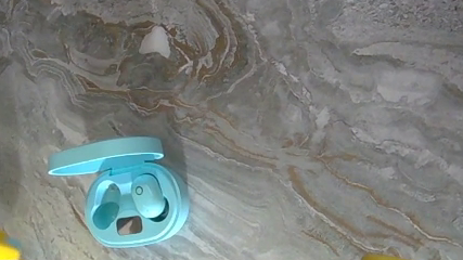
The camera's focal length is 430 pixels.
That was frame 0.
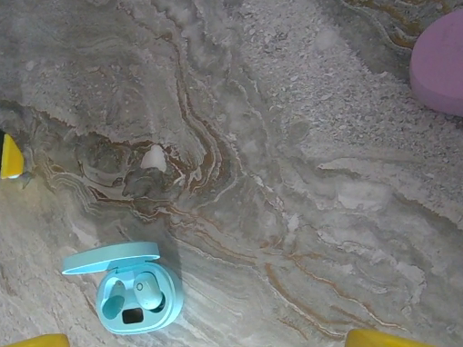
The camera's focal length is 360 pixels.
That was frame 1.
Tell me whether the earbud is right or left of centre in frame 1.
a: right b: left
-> b: left
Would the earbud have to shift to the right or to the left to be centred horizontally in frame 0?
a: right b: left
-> a: right
